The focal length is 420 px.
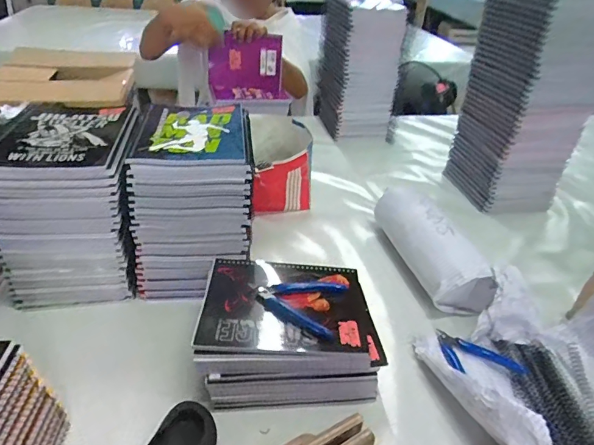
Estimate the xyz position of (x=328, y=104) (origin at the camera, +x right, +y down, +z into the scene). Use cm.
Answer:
(9.0, -33.7, 120.6)

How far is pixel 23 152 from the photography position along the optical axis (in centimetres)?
50.7

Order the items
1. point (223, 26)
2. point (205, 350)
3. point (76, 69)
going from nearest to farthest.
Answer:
point (205, 350) < point (223, 26) < point (76, 69)

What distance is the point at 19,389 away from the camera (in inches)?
15.57

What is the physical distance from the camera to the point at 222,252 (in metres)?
0.602

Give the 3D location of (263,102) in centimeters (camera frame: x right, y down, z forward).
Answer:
(-8.5, -30.2, 106.0)

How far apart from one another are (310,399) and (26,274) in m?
0.410

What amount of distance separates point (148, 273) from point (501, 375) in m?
0.503

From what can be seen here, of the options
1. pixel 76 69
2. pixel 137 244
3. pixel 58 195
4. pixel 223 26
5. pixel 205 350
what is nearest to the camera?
pixel 205 350

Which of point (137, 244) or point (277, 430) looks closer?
point (277, 430)

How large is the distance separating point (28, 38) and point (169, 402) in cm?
185.0

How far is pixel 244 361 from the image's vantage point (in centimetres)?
47.5

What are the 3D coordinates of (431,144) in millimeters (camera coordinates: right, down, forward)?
(379, -219, 1191)

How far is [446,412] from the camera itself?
0.504m

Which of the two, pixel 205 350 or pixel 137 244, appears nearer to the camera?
pixel 205 350

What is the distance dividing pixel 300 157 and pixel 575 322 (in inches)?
19.64

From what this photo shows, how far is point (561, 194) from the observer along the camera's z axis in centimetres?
90.3

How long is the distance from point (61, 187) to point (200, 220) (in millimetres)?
171

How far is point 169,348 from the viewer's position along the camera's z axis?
559 millimetres

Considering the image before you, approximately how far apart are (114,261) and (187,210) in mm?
129

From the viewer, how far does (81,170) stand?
0.505 m

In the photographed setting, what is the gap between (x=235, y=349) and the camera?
472 millimetres

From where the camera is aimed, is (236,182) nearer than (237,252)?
Yes
